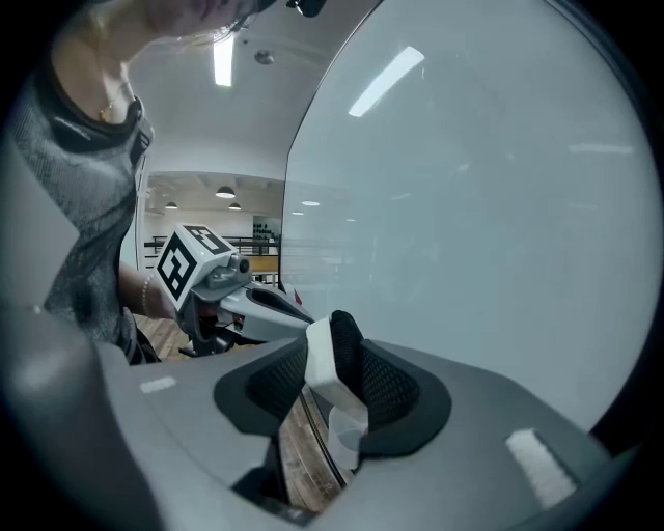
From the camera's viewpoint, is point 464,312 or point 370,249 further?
point 370,249

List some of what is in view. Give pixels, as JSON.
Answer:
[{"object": "eraser", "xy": [324, 366]}]

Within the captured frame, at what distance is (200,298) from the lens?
0.430 ft

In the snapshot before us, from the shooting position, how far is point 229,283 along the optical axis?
0.162 metres

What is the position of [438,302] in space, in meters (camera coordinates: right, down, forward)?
(0.099, 0.037, 0.130)

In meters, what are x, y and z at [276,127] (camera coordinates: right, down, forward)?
(-1.068, -2.544, 2.278)

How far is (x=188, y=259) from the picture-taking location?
138 millimetres

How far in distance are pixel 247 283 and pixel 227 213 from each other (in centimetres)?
647.6

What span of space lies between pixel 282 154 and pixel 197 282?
3.335 metres

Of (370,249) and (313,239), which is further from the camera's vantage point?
(313,239)

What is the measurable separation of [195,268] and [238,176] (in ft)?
10.324

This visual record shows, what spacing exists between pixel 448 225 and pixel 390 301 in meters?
0.112

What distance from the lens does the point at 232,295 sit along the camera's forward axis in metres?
0.156

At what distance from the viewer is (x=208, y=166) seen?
1.963 meters

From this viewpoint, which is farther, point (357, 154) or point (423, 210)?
point (357, 154)

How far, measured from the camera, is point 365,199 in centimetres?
22.7

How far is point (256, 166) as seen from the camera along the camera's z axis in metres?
2.401

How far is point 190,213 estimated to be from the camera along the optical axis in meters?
4.144
